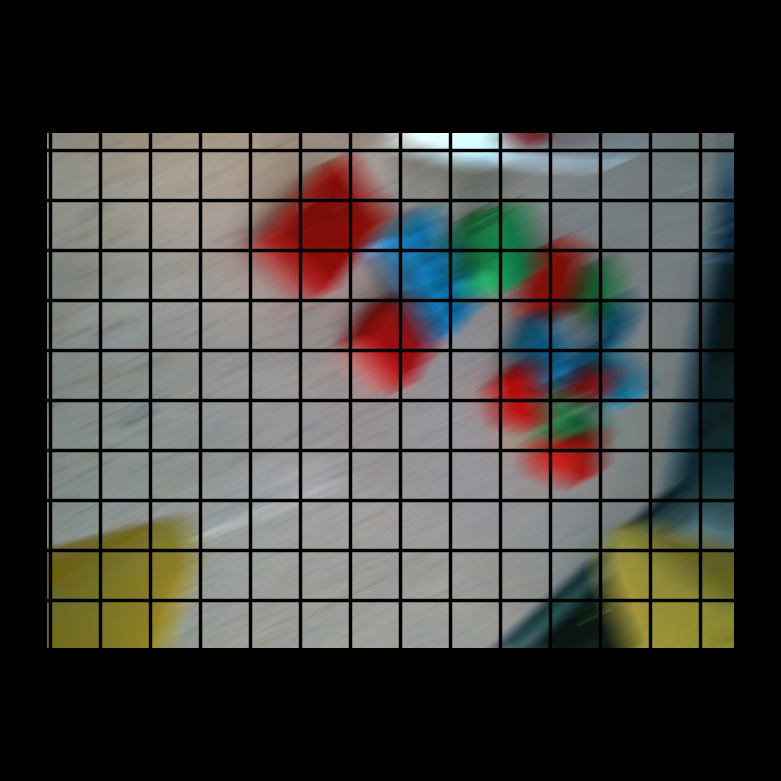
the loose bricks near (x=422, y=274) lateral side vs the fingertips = right
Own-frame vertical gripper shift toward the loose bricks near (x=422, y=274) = up
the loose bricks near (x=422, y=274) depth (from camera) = 20.7 cm
